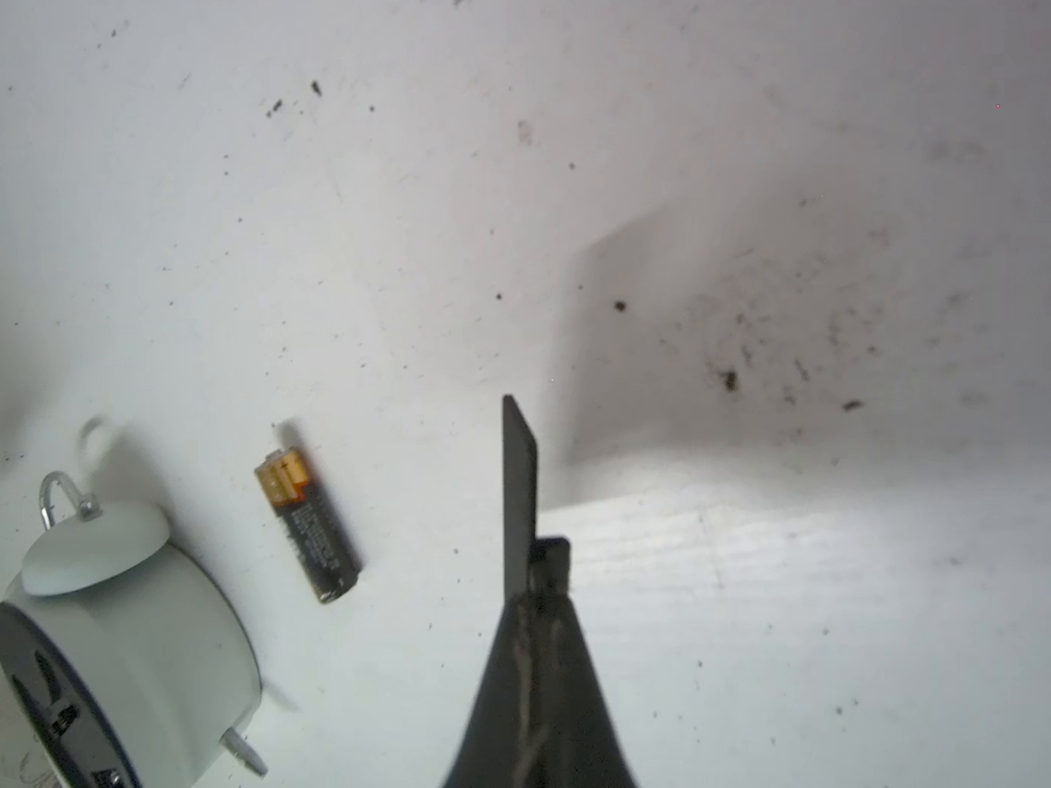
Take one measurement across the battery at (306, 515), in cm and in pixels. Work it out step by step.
Actual span ≈ 4.9 cm
Endpoints: (274, 451), (344, 591)
Span in the image = √((344 - 274)² + (591 - 451)²) = 157 px
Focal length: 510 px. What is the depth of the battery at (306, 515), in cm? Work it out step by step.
Depth = focal length · actual span / span in the image = 510 · 4.9 / 157 = 15.9 cm
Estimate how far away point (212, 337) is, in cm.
18.1
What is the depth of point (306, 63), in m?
0.13
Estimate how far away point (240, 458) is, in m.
0.19
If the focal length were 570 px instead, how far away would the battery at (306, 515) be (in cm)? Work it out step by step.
Depth = focal length · actual span / span in the image = 570 · 4.9 / 157 = 17.8 cm
